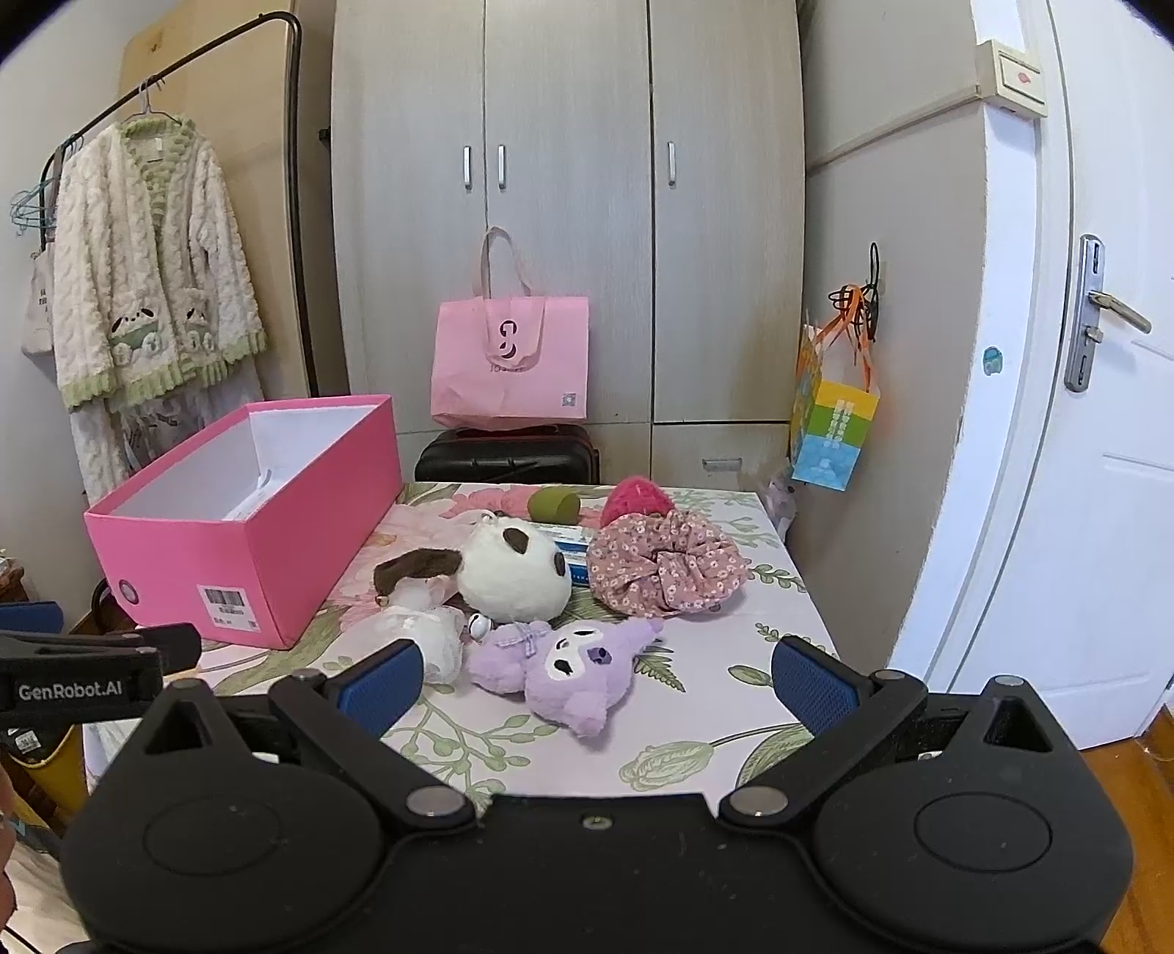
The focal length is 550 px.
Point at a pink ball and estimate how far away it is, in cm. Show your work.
Pixel: (637, 497)
Opposite edges: (604, 504), (665, 492)
Apparent span = √((665 - 604)² + (504 - 492)²) = 62 px
True span ≈ 5.0 cm
Distance from the camera = focal length · true span / apparent span = 550 · 5.0 / 62 = 44.4 cm
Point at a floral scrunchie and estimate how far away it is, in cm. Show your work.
Pixel: (665, 562)
Opposite edges: (588, 569), (744, 557)
Apparent span = √((744 - 588)² + (569 - 557)²) = 156 px
True span ≈ 11.3 cm
Distance from the camera = focal length · true span / apparent span = 550 · 11.3 / 156 = 39.8 cm
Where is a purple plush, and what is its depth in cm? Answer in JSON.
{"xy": [566, 665], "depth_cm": 30.0}
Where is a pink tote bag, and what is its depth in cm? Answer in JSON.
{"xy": [511, 368], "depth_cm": 103.3}
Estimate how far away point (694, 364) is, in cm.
117.5
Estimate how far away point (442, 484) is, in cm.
59.6
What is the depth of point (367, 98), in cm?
83.6
